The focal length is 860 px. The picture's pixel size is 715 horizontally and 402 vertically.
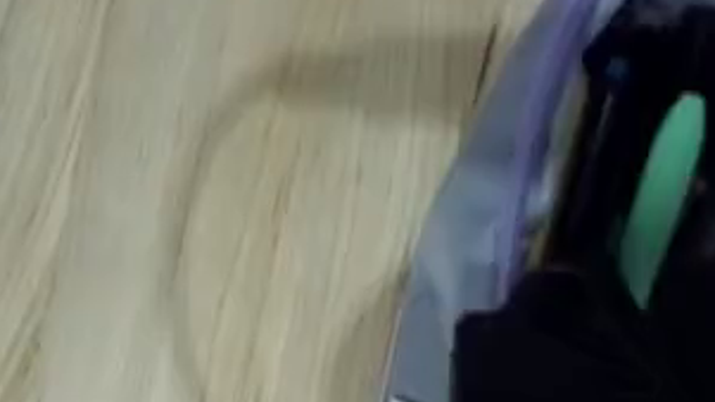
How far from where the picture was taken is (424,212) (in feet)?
0.979

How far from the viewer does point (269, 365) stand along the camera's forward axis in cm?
31.1

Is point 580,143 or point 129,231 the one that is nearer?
point 580,143

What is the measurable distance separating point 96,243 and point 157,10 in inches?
3.43

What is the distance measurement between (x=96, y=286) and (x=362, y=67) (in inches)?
4.95

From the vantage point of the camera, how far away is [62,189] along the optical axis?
0.327m

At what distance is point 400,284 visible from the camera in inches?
11.83

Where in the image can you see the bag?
(500, 229)

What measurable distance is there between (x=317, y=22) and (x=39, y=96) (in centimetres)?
10.7

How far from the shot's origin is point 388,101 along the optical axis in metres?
0.301

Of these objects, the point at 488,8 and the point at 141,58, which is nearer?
the point at 488,8

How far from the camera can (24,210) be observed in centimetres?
33.0

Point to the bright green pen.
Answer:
[659,191]

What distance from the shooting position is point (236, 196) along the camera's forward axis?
31.3cm

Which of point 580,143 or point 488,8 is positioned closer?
point 580,143

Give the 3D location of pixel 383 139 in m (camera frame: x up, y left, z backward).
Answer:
(0.021, -0.009, -0.301)

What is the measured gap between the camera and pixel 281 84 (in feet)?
1.014

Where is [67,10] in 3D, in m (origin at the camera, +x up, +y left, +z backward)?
(0.069, 0.104, -0.326)

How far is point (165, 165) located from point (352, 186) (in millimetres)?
69
